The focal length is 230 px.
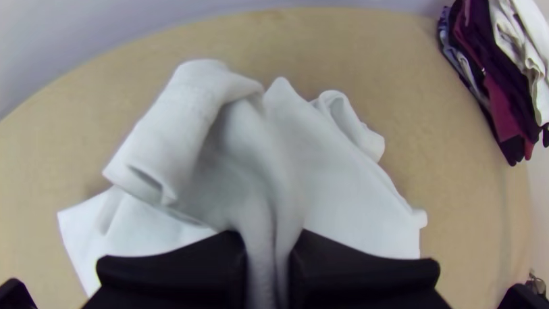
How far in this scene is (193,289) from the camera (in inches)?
1.47

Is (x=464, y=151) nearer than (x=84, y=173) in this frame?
No

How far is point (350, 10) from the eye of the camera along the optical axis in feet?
0.919

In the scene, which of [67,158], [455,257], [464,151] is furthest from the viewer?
[464,151]

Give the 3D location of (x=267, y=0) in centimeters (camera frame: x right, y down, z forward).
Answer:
(-0.9, -23.0, 29.3)

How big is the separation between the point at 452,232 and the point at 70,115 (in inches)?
19.71

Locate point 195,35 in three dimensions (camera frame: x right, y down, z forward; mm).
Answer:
(-87, -134, 226)

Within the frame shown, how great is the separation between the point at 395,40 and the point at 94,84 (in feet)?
1.317

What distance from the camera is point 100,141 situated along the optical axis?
0.185 meters

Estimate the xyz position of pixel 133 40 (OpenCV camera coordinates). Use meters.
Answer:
(-0.163, -0.137, 0.213)

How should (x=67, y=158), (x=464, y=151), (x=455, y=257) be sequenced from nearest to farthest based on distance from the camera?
(x=67, y=158), (x=455, y=257), (x=464, y=151)

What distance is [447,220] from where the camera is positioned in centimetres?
24.1

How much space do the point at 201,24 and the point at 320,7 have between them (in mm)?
159

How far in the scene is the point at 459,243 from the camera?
240mm

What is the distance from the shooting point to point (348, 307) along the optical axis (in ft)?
0.124

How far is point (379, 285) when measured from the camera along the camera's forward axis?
3.8 cm

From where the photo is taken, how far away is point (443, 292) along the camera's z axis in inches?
8.67

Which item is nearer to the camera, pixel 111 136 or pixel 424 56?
pixel 111 136

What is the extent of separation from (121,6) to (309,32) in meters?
0.239

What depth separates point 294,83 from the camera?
9.20 inches

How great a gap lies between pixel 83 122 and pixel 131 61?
0.278ft

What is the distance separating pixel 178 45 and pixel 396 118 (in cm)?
26.3

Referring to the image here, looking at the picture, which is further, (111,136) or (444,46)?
(444,46)
